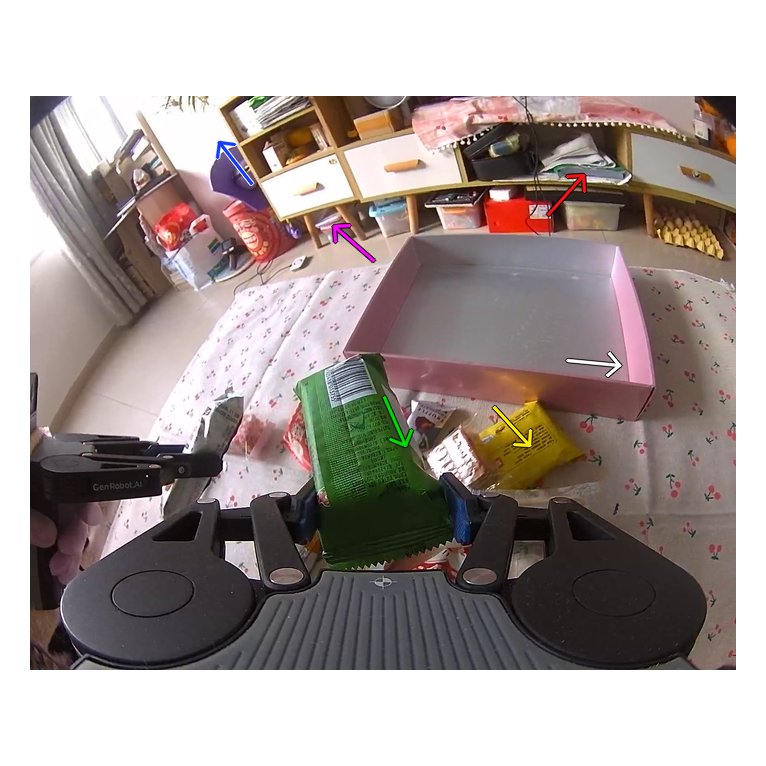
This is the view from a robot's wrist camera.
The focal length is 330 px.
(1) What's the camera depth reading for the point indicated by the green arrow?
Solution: 114 millimetres.
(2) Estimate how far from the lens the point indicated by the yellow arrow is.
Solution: 206 millimetres.
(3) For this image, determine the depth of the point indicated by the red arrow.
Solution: 650 millimetres.
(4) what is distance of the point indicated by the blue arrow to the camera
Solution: 1085 millimetres.
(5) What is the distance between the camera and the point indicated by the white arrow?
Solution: 233 millimetres.
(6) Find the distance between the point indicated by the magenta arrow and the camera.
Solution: 1191 millimetres.
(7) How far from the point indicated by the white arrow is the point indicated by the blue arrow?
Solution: 1807 millimetres.
